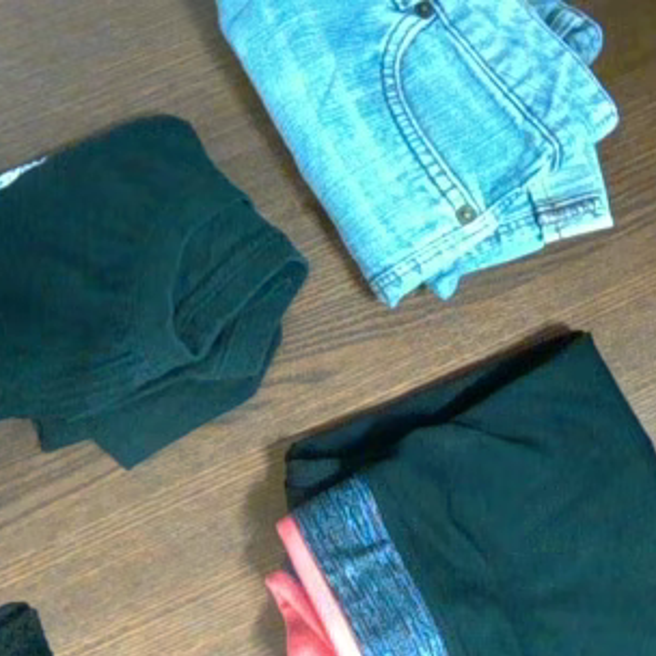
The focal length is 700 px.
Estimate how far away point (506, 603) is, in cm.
32.3
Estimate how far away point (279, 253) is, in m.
0.35
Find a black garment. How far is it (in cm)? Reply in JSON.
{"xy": [115, 272], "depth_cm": 33.7}
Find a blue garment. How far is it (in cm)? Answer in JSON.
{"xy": [441, 106], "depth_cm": 35.1}
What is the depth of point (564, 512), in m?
0.34
